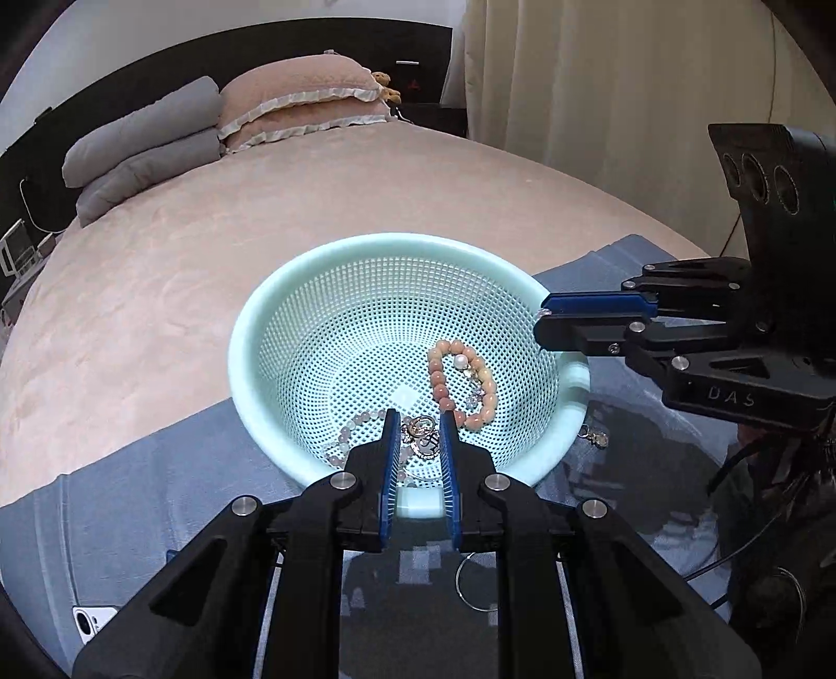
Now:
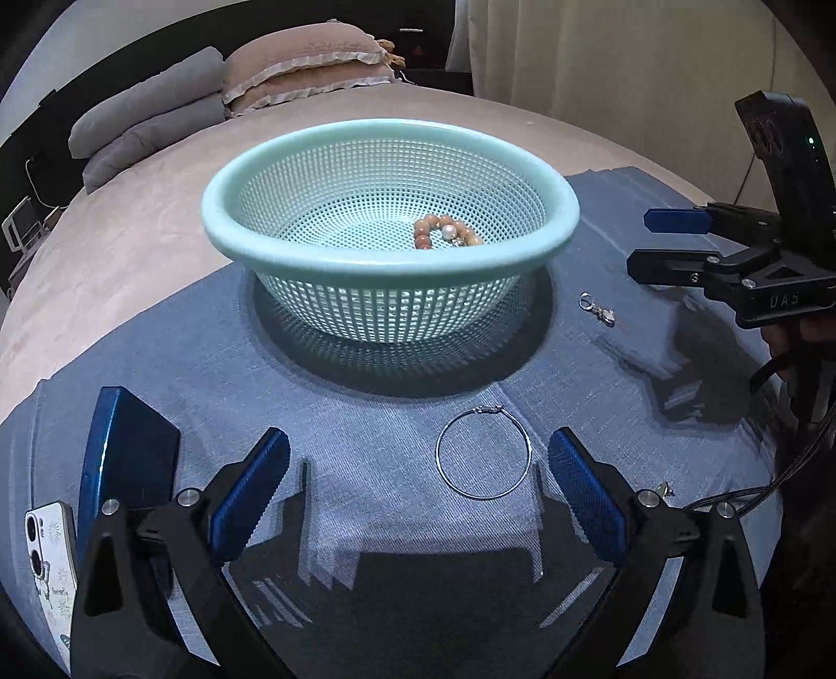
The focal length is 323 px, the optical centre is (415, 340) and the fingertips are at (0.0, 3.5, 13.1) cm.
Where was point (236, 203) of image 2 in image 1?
[257, 354]
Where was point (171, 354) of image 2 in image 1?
[205, 483]
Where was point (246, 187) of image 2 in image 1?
[266, 327]
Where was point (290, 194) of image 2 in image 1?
[304, 317]
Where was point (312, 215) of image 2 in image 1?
[326, 336]
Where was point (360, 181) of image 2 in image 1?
[372, 291]
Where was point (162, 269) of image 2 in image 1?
[175, 374]
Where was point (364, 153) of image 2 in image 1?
[376, 271]
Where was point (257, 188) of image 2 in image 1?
[275, 323]
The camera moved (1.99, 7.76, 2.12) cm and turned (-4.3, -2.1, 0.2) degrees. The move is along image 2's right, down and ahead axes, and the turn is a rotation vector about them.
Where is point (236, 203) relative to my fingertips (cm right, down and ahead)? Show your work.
Match in image 1: (257, 354)
Lens distortion: too large to triangulate
Depth ≈ 14.4 cm
Right of the camera ≈ -9.8 cm
Down from the camera ≈ -7.5 cm
From the fingertips = (right, down, depth) - fingertips = (-9.8, -7.5, 14.4) - (0.0, 3.5, 13.1) = (-9.8, -11.0, 1.3) cm
Between the fingers? no
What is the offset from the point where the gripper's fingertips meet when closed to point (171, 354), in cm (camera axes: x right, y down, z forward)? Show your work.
Match in image 1: (205, 483)
Lens distortion: too large to triangulate
Depth ≈ 16.3 cm
Right of the camera ≈ -15.7 cm
Down from the camera ≈ 0.9 cm
From the fingertips = (right, down, depth) - fingertips = (-15.7, 0.9, 16.3) - (0.0, 3.5, 13.1) = (-15.7, -2.6, 3.2) cm
Between the fingers? no
